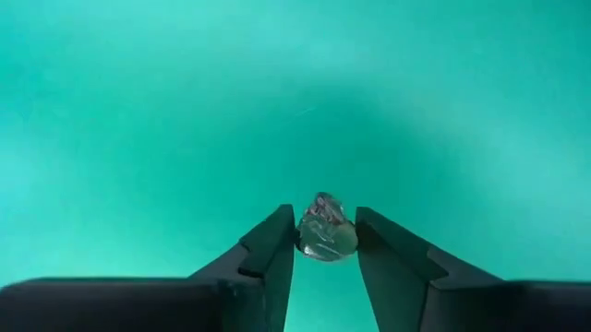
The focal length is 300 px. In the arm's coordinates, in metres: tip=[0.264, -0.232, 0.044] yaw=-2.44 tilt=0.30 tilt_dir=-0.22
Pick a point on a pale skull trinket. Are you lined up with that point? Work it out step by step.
Pale skull trinket: pixel (325, 229)
Spot straight below the gripper: (327, 219)
Offset right in the image ≈ 0.001 m
Offset up in the image ≈ 0.002 m
Image right, in the arm's axes = (cos(yaw), sin(yaw)) = (cos(-2.44), sin(-2.44)) = (-0.764, -0.645)
Image up, in the arm's axes = (-sin(yaw), cos(yaw)) = (0.645, -0.764)
Move = offset right × image right + offset up × image up = 0.001 × (-0.764, -0.645) + 0.002 × (0.645, -0.764) = (0.001, -0.002) m
New position = tip + move = (0.264, -0.232) + (0.001, -0.002) = (0.265, -0.234) m
Length of the move = √(0.001² + (-0.002)²) = 0.002 m
Lined up (within 0.02 m)? 0.002 < 0.02, so yes
